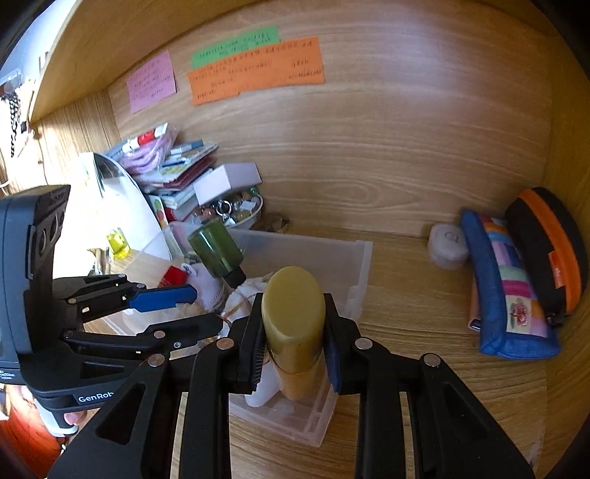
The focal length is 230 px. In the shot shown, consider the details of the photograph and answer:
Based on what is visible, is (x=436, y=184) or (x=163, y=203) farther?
(x=163, y=203)

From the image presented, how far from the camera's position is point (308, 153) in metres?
0.284

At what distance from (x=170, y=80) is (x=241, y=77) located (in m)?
0.140

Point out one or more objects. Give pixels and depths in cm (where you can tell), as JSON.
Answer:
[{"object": "blue patchwork pouch", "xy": [509, 291]}, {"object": "small white round container", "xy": [448, 241], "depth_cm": 24.0}, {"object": "yellow sunscreen tube", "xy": [293, 328], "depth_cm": 8.7}]

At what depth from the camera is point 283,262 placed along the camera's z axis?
24.0cm

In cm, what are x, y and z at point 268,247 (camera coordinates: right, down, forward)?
(-2.3, 0.3, 23.1)

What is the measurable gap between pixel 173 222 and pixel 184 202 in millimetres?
40

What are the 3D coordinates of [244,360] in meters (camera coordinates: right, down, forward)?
(-0.017, 0.041, 0.072)

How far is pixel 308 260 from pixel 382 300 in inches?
3.68

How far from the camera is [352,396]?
15.6cm

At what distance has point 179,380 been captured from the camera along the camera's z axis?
62 millimetres

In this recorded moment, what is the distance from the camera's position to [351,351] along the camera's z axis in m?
0.076

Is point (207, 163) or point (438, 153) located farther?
point (207, 163)

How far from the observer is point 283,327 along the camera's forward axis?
8.7 centimetres

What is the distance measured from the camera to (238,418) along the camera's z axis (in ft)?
0.487

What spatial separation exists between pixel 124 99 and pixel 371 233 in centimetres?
54.4

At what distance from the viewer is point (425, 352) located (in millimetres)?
170

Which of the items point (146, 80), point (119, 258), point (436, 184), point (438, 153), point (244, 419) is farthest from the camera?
point (119, 258)
